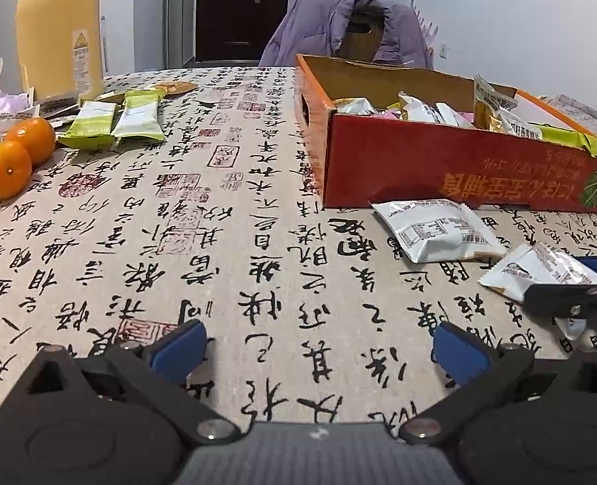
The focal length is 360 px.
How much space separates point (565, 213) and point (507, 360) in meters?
0.293

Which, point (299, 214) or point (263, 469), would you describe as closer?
point (263, 469)

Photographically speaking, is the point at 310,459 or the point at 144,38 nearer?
the point at 310,459

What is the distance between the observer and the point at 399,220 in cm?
22.5

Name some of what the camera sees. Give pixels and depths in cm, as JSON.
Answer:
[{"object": "yellow thermos", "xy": [60, 11], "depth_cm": 32.8}]

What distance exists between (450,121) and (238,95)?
0.311m

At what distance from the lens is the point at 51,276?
0.583 ft

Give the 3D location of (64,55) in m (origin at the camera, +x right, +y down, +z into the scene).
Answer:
(-0.335, -0.260, 0.369)

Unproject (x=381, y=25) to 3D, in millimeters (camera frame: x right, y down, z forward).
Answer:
(278, -756, 1050)

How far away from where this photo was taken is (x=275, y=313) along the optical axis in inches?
6.89

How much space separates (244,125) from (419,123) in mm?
217

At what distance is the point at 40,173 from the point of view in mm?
276

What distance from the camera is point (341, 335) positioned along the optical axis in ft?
0.547

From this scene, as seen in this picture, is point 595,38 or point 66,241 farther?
point 595,38

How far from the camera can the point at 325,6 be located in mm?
1025

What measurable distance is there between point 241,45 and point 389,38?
12.420 feet

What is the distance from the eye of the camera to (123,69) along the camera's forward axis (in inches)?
88.81

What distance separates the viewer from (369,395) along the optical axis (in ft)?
0.464
